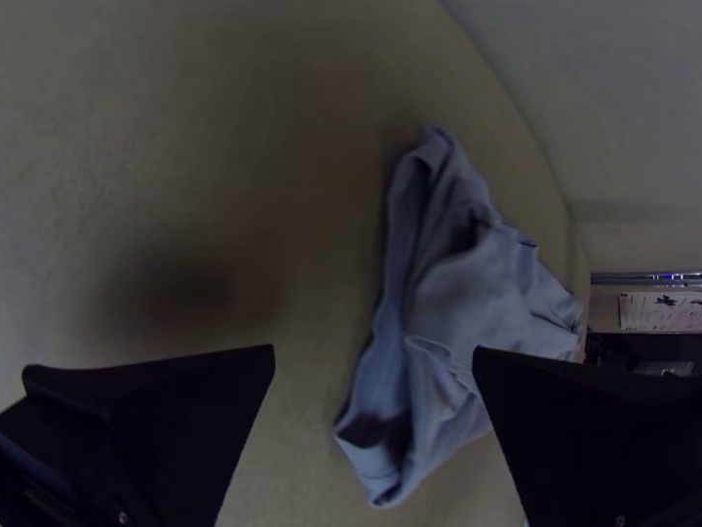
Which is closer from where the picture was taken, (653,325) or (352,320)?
(352,320)

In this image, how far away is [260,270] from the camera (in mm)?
134

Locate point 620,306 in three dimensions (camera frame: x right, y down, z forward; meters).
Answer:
(1.212, 0.195, 1.157)

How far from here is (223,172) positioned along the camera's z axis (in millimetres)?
122

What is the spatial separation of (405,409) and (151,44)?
222mm

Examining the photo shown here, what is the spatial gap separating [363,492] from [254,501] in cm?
7.6

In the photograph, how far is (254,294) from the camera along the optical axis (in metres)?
0.132

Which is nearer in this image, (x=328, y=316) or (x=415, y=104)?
(x=328, y=316)

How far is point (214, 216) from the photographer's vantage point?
0.120 meters

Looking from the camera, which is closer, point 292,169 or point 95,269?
point 95,269

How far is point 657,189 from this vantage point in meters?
0.417

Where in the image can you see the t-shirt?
(474, 293)

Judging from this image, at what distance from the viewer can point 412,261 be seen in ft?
0.597

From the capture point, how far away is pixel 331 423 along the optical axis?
157 millimetres

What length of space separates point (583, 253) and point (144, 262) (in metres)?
0.893

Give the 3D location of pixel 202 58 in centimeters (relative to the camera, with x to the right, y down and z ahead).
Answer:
(-6.3, -8.4, 11.0)

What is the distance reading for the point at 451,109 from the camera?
0.797 ft

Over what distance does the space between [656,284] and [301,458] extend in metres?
1.215
